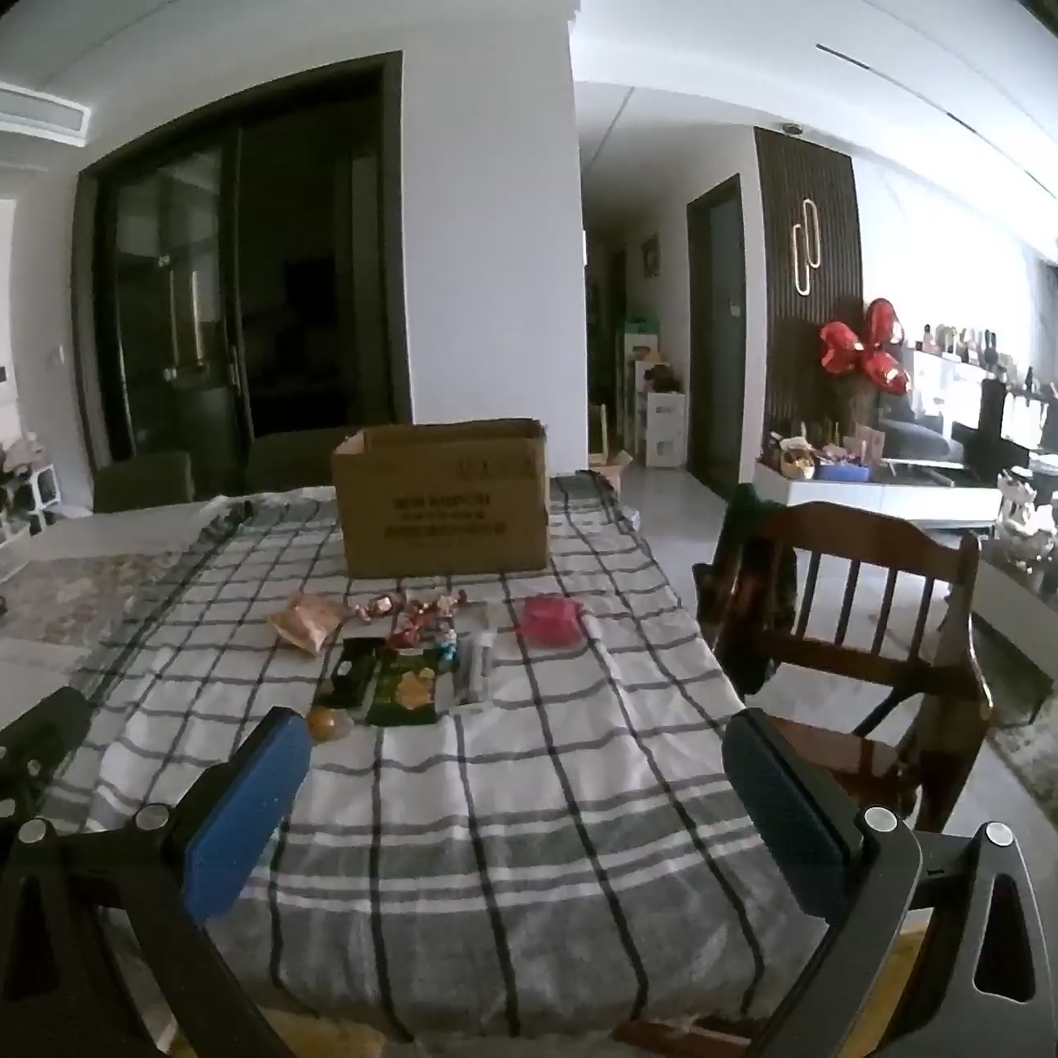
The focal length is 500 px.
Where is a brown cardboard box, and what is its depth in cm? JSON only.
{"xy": [452, 497], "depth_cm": 53.2}
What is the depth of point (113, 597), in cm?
54.8
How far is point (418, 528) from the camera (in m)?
0.546
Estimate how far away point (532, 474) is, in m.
0.523
